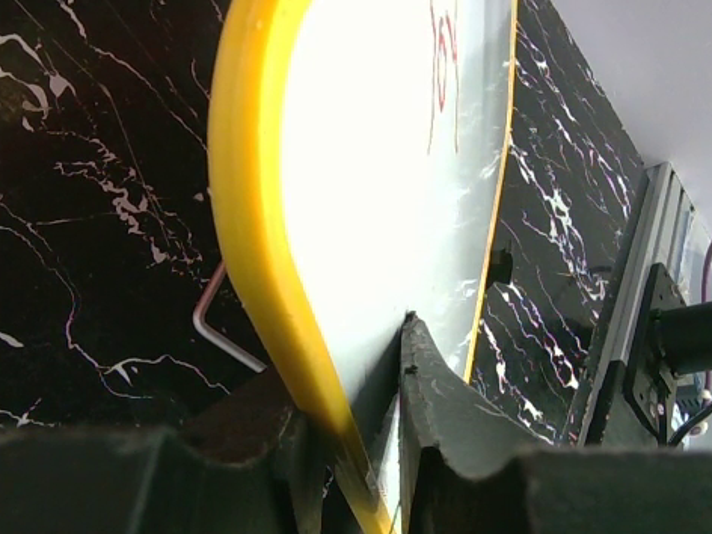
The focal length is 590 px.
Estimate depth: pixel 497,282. 418 millimeters
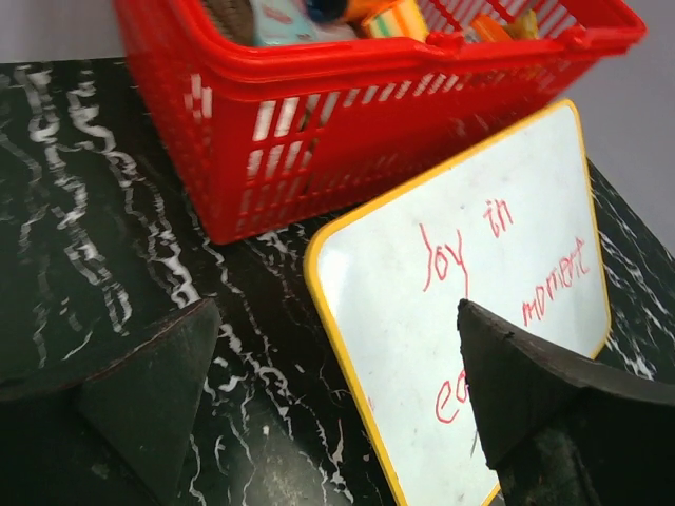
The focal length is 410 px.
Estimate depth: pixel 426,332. 287 millimeters
